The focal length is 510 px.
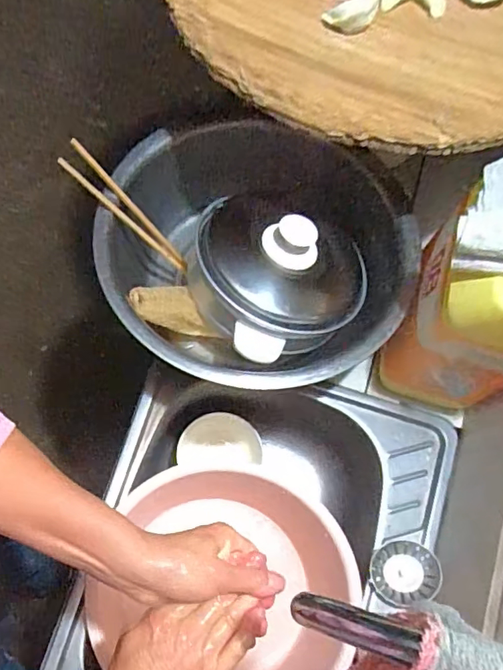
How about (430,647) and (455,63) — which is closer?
(430,647)

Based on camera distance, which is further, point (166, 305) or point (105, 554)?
point (166, 305)

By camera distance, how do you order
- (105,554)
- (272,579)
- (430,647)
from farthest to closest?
(272,579), (105,554), (430,647)

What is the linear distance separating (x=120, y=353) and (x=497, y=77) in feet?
1.708

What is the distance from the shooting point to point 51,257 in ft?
2.263

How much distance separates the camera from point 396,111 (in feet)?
2.113

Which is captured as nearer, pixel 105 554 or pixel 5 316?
pixel 105 554

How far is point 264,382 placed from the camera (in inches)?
23.69

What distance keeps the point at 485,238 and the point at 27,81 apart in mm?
502

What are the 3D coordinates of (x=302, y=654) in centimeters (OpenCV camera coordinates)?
(6.8, 40.1, 58.8)

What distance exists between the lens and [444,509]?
669 millimetres

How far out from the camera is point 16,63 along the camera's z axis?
609 millimetres

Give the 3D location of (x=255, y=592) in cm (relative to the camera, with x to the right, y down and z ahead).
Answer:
(0.5, 21.3, 39.3)

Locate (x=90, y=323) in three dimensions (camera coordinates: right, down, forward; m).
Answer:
(-0.233, -0.011, 0.730)

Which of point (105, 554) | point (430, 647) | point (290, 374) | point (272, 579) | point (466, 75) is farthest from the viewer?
point (466, 75)

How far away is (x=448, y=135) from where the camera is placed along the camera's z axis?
2.039 feet

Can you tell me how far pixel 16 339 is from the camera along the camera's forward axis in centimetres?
70.7

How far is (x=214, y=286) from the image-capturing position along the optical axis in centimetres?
62.7

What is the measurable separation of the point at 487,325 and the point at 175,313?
0.334m

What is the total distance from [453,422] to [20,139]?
0.643 metres

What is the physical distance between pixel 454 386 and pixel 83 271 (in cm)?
49.2

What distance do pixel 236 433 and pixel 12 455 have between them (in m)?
0.466

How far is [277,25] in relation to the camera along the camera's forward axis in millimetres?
664
